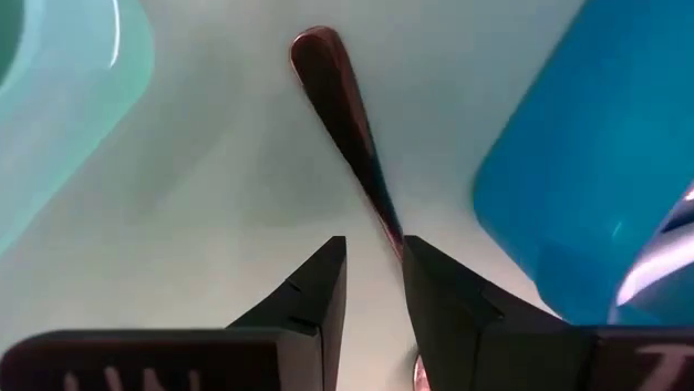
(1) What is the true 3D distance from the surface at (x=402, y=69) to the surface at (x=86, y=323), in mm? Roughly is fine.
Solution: 135
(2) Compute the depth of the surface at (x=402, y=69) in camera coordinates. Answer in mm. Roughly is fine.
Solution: 118
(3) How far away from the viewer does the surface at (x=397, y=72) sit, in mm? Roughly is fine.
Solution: 118
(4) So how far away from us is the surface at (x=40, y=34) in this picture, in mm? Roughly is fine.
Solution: 95
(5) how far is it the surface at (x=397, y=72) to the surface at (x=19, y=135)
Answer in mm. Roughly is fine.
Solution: 113
